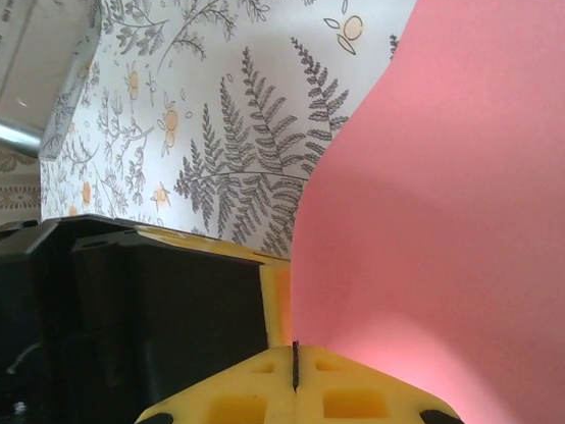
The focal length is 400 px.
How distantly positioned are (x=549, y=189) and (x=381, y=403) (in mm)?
59

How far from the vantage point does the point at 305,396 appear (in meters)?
0.067

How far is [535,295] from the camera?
8.8 cm

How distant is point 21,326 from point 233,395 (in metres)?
0.039

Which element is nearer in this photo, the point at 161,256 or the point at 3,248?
the point at 3,248

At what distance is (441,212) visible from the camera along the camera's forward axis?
10.3cm

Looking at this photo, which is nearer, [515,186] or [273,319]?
[515,186]

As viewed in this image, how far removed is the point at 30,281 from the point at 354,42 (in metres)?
0.109

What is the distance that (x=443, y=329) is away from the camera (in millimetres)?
103

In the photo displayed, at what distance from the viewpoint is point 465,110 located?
0.098 metres

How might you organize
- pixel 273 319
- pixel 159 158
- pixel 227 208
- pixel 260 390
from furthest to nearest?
1. pixel 159 158
2. pixel 227 208
3. pixel 273 319
4. pixel 260 390

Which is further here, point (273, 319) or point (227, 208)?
point (227, 208)

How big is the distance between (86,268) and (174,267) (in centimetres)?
2.0

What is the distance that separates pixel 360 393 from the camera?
0.070 metres

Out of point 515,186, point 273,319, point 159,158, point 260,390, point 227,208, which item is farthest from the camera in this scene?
point 159,158

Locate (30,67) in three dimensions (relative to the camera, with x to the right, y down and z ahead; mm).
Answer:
(-54, -31, 85)

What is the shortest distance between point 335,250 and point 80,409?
0.270 feet

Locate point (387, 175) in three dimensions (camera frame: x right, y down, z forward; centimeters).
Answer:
(3.0, -1.0, 11.5)

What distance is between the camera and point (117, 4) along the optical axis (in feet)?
0.870

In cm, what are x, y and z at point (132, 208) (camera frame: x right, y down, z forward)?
(-10.2, -0.2, 27.1)

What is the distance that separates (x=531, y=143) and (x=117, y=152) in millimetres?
262

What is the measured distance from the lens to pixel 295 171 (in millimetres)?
149

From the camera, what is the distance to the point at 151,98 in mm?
237
